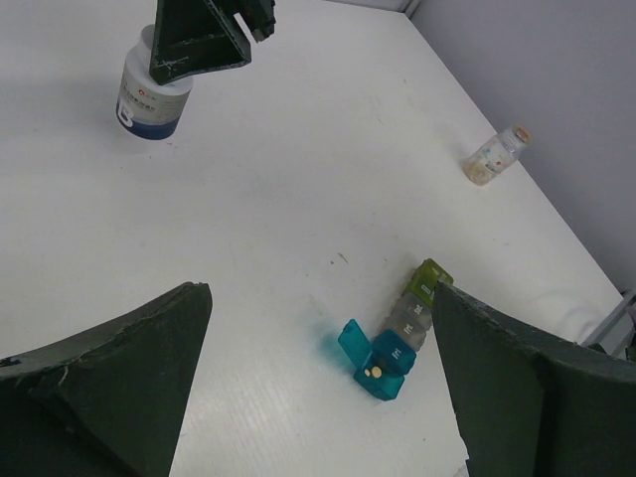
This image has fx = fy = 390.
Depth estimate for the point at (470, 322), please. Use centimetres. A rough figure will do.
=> approx. 11 centimetres
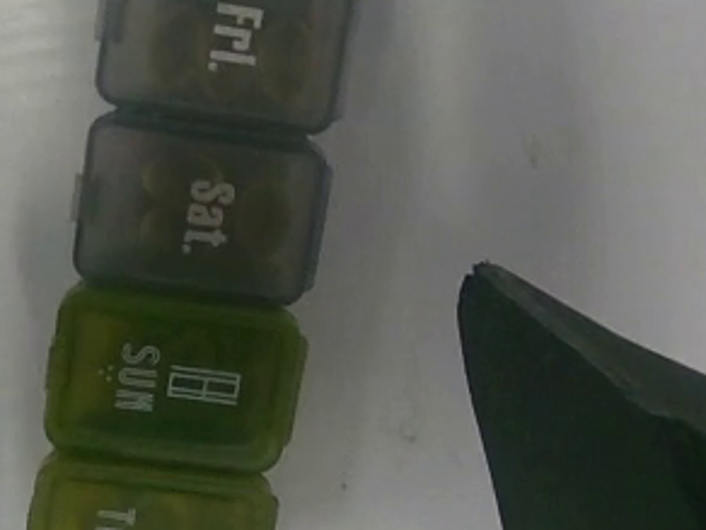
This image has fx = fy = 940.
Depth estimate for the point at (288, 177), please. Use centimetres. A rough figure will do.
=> approx. 15 centimetres
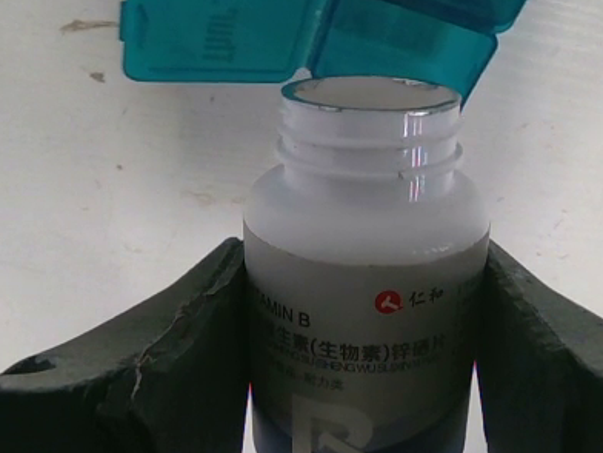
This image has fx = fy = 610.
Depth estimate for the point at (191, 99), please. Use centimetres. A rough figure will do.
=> approx. 18 centimetres
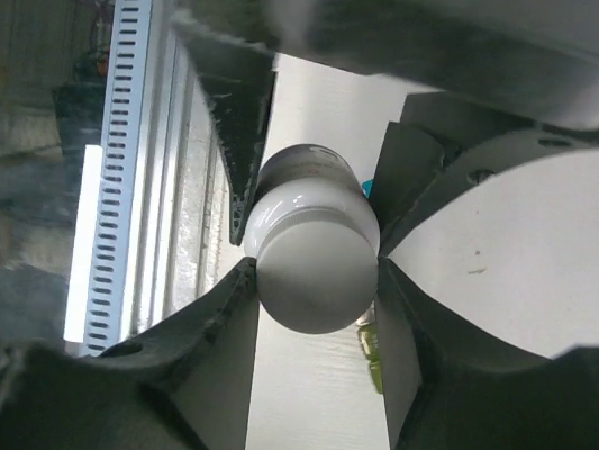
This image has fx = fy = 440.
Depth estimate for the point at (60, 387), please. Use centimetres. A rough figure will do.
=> approx. 4 centimetres
